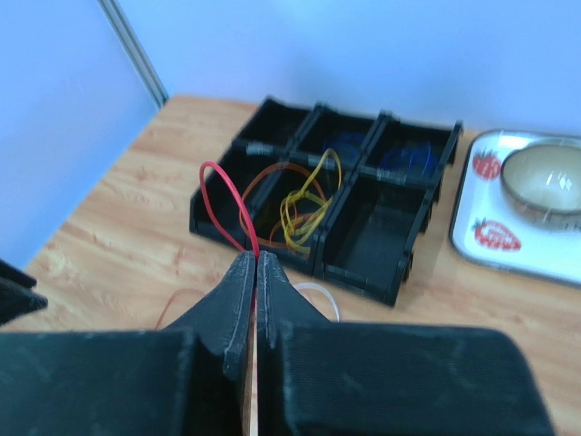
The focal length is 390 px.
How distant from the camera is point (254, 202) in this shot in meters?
0.62

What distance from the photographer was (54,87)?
77.6 centimetres

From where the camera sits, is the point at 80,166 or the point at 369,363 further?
the point at 80,166

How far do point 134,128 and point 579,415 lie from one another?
99.6cm

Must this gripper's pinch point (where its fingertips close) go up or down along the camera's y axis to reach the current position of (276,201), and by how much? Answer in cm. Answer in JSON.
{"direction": "up", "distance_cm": 4.3}

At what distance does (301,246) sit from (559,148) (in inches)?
15.63

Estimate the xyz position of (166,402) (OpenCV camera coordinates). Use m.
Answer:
(-0.010, 0.015, 0.031)

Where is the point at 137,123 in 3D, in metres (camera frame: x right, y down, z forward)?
(-0.400, -0.247, 0.982)

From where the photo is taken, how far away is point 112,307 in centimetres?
65.4

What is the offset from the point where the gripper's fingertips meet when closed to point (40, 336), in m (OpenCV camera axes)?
(-0.007, -0.006, -0.117)

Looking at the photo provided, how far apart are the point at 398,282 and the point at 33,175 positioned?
0.75 meters

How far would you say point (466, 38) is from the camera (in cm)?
60.1

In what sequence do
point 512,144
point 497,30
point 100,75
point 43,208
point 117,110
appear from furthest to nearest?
point 117,110
point 100,75
point 43,208
point 512,144
point 497,30

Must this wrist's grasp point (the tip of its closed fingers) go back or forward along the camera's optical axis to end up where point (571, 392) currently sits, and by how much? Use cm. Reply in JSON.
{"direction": "forward", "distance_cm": 31.8}

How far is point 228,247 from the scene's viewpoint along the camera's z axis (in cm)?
68.1

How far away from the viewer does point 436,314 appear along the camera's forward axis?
1.790 feet

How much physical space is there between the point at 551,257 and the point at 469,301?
4.97 inches

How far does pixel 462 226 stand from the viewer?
2.000 feet

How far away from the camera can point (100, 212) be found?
800mm

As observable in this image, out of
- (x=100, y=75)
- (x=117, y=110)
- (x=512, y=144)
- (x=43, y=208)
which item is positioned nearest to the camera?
(x=512, y=144)

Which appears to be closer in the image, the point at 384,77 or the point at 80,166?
the point at 384,77

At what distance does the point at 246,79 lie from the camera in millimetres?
861

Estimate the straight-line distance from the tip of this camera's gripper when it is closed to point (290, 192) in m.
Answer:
0.55

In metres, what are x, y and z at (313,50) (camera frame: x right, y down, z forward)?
(0.041, -0.311, 0.729)

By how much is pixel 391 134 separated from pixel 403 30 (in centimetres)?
16.8

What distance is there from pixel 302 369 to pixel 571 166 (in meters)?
0.68

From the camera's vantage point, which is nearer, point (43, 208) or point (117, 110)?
point (43, 208)
